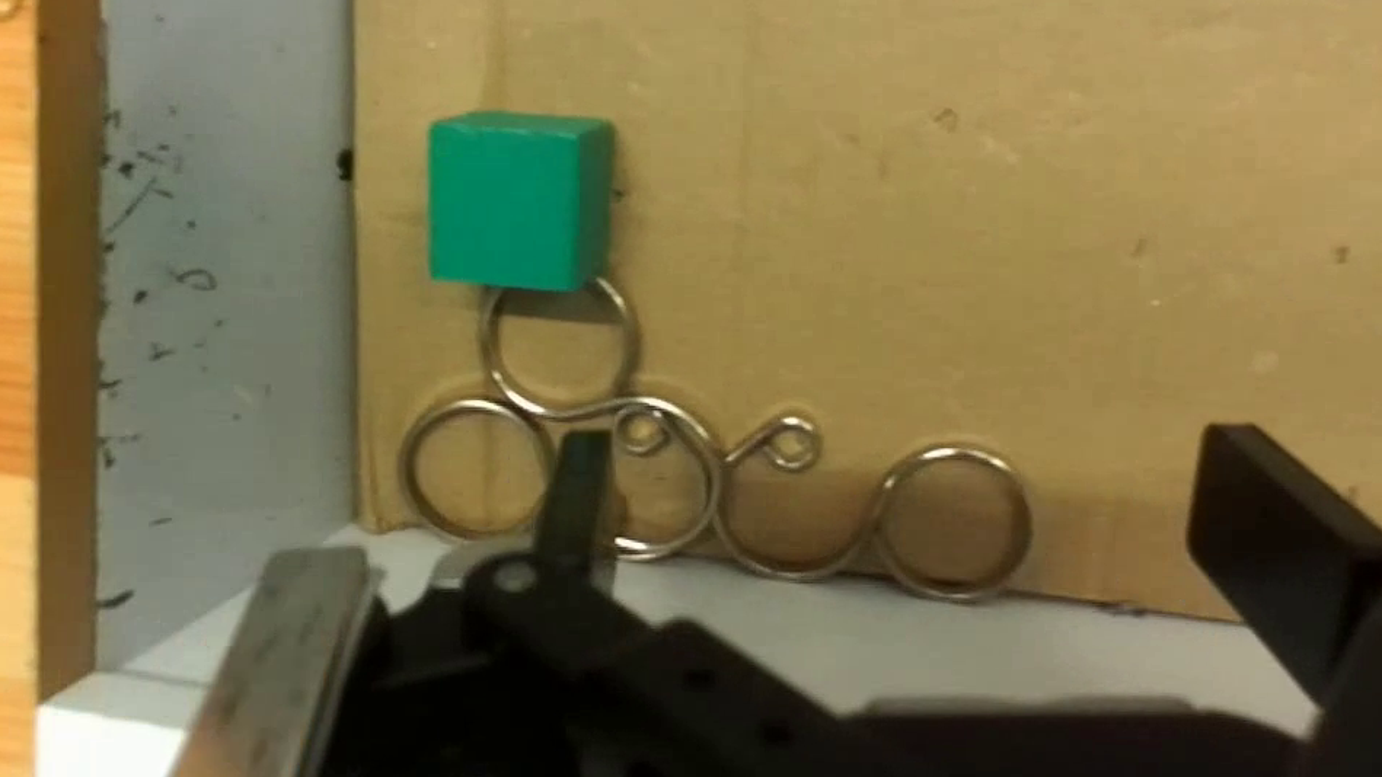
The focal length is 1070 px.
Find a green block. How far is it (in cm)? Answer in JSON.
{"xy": [522, 168], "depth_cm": 19.8}
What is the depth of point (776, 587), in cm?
23.4
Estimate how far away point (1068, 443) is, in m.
0.224
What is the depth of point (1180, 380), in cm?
21.7
